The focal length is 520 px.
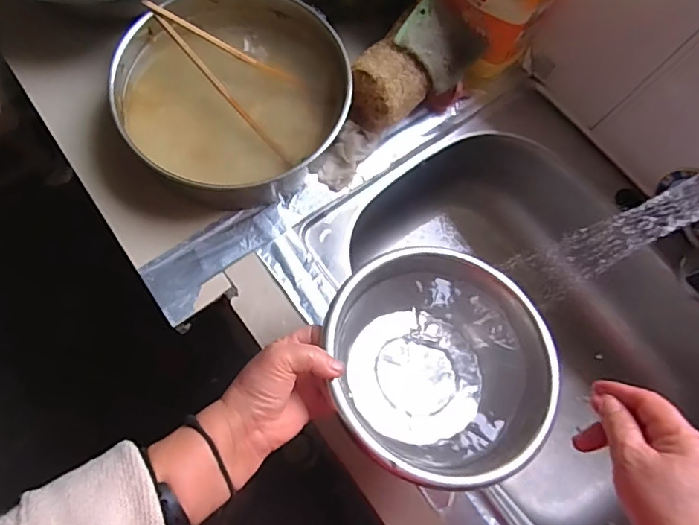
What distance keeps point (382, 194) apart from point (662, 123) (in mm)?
327

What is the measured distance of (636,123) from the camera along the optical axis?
0.655 meters

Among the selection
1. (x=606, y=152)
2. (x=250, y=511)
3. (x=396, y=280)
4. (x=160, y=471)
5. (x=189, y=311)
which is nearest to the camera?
(x=160, y=471)

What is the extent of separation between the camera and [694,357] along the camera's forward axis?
0.694 metres

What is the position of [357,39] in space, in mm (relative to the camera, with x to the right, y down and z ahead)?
(7, -290, 667)

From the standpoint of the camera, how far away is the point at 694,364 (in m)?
0.696

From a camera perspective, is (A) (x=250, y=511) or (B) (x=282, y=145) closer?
(B) (x=282, y=145)

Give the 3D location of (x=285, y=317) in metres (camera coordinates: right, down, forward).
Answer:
(-0.072, 0.059, 0.563)

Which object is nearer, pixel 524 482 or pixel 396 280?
pixel 396 280

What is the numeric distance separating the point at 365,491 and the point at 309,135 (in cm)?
39.1

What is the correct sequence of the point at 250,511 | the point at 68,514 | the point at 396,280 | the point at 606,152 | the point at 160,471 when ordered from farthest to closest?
1. the point at 250,511
2. the point at 606,152
3. the point at 396,280
4. the point at 160,471
5. the point at 68,514

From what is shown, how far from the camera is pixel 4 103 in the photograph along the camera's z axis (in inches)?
44.22

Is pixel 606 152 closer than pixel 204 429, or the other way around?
pixel 204 429

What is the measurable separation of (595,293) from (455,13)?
40.6 cm

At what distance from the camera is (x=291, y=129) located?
24.05 inches

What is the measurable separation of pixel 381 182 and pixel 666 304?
1.266 ft

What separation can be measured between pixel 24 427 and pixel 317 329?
1.338 metres

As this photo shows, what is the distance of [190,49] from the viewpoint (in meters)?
0.597

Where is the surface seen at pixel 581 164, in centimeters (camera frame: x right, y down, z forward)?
(28.7, -12.6, 69.3)

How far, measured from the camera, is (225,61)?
615 millimetres

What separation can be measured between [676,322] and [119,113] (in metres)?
0.713

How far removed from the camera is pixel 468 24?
61.2 centimetres

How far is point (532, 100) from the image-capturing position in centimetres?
70.7
